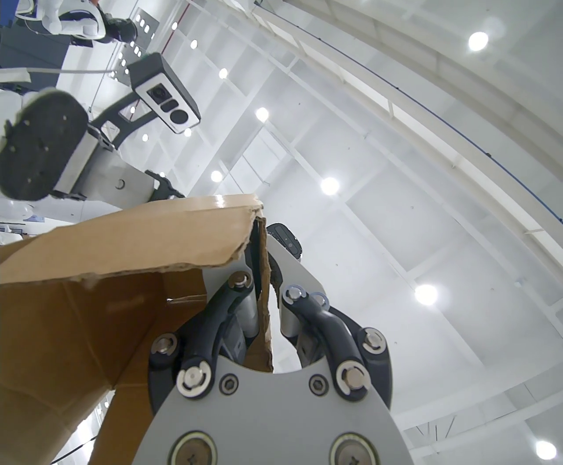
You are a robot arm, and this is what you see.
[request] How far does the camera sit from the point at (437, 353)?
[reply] 13.4 feet, roughly.
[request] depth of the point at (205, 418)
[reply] About 0.2 feet from the camera.
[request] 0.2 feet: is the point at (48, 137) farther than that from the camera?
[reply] yes
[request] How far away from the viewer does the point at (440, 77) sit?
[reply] About 12.0 feet.
